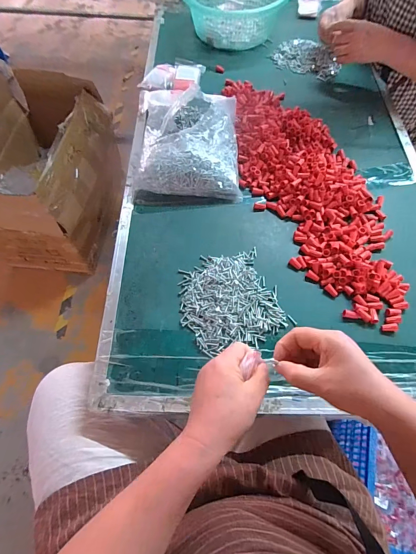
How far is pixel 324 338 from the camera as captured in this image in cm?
32.2

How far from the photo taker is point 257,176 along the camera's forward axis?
0.619m

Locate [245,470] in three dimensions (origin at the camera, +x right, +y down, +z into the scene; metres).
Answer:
(0.049, 0.253, 0.405)

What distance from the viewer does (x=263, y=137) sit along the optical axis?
0.632 meters

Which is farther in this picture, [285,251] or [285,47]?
[285,47]

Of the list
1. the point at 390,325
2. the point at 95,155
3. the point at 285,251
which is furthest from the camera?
the point at 95,155

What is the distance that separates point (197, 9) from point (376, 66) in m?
0.477

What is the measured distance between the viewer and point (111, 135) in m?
1.334

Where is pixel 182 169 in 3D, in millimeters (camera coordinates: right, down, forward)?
(-48, -200, 576)

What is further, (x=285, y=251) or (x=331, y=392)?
(x=285, y=251)

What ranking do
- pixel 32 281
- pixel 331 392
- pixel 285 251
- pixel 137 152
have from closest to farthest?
pixel 331 392 → pixel 285 251 → pixel 137 152 → pixel 32 281

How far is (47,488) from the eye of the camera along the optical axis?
1.349 feet

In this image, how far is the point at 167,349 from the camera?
0.468 metres

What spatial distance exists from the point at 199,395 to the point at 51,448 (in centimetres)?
25.7

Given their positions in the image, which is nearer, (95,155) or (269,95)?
(269,95)

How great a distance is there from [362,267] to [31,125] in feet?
5.061

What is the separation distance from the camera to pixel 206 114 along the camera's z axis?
2.028 feet

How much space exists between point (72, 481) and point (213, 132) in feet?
2.039

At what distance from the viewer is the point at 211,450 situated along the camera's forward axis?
286 millimetres

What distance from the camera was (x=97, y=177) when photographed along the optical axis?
1.247m

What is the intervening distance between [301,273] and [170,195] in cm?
28.9

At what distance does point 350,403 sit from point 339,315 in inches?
8.66

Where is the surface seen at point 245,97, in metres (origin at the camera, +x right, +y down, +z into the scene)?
(0.083, -0.404, 0.698)
